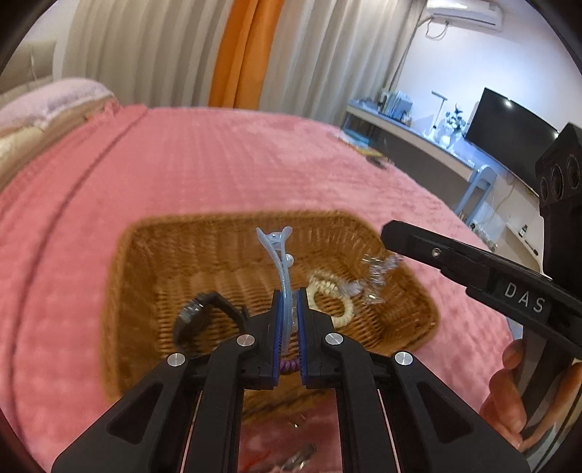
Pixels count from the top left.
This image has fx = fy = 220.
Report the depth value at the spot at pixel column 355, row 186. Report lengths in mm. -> About 530 mm.
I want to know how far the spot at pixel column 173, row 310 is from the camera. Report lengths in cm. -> About 18.3 cm.
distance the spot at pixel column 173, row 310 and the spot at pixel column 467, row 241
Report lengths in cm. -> About 71.6 cm.
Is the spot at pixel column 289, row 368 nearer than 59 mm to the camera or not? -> No.
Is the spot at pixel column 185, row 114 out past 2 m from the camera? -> No.
